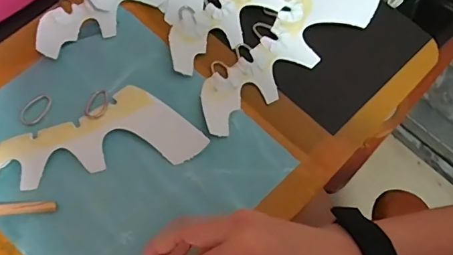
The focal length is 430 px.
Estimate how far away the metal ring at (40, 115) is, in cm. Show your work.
Opposite edges: (22, 123), (49, 96)
Real size: about 3.6 cm
Apparent size = sqrt((49 - 22)^2 + (123 - 96)^2) = 38 px
Distance from the camera = focal length * real size / apparent size = 430 * 3.6 / 38 = 40.7 cm
